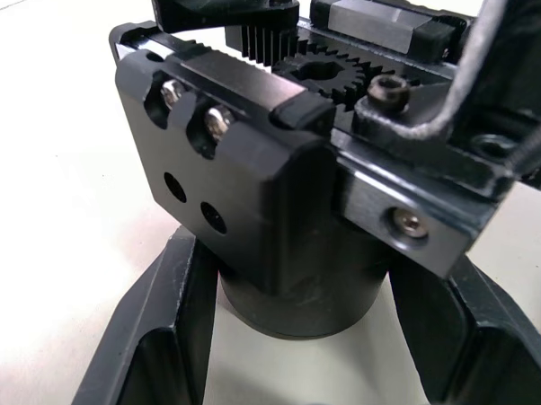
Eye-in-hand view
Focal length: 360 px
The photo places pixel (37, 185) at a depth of 12.5cm.
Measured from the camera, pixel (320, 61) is 6.8cm away.
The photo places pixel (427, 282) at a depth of 7.1cm.
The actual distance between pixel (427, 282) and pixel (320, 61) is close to 4.8cm.
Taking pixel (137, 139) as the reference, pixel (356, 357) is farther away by 2.8cm.
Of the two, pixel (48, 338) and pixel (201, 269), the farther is pixel (48, 338).
